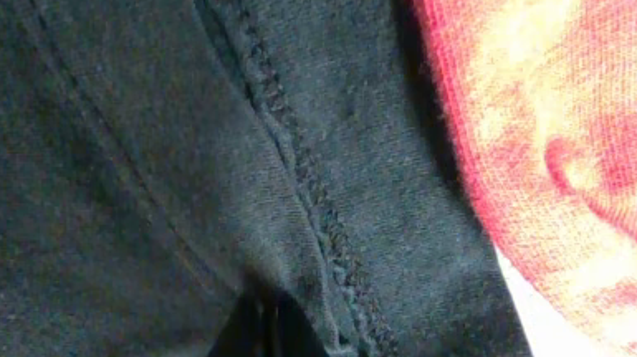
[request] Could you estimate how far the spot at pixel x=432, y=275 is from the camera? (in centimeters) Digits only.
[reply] 9.2
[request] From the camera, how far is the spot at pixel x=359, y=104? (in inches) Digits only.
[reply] 3.1
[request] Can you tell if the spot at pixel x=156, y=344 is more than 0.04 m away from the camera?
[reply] yes
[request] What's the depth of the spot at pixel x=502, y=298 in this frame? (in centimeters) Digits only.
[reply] 9.6
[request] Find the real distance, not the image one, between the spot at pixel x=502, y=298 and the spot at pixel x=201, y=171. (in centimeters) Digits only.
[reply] 5.5
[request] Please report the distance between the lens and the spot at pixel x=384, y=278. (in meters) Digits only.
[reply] 0.091
